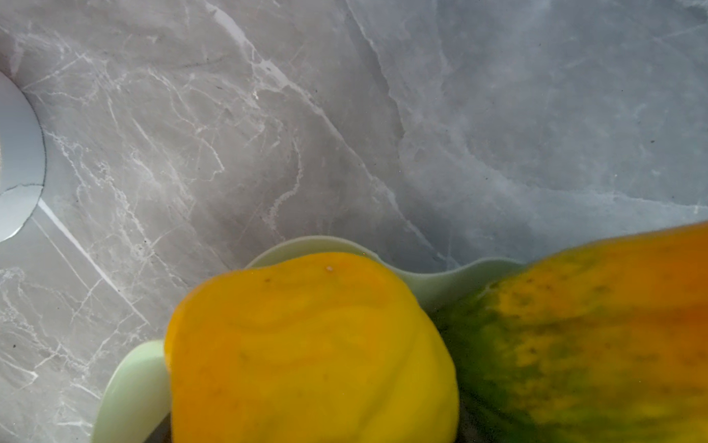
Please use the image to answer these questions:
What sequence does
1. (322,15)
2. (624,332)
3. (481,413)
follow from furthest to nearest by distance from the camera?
(322,15), (481,413), (624,332)

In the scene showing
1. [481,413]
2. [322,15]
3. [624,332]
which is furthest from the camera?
[322,15]

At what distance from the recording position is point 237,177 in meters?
0.168

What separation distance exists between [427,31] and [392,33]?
0.054 ft

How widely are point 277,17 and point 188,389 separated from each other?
6.13 inches

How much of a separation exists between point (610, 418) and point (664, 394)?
0.41 inches

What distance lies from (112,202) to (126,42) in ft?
0.241

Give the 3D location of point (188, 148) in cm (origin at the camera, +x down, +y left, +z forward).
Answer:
(-3.4, 8.3, 16.5)

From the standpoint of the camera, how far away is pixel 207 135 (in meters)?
0.165

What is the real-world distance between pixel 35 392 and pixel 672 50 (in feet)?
1.188

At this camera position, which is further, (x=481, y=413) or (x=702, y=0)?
(x=702, y=0)

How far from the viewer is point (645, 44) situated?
0.173m

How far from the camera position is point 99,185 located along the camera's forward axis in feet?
0.539

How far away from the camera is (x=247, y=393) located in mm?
63

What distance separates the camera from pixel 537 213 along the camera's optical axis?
179mm

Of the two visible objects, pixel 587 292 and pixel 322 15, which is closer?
pixel 587 292

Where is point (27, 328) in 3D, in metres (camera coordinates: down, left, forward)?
(0.054, 0.176, 0.170)

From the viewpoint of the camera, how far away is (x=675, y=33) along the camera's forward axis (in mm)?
173

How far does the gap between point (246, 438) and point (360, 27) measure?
162 mm

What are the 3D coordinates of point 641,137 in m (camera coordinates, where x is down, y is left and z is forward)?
(-0.038, -0.137, 0.178)

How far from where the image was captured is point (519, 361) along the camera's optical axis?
0.080 metres

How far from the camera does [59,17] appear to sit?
0.507 feet

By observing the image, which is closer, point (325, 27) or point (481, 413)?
point (481, 413)
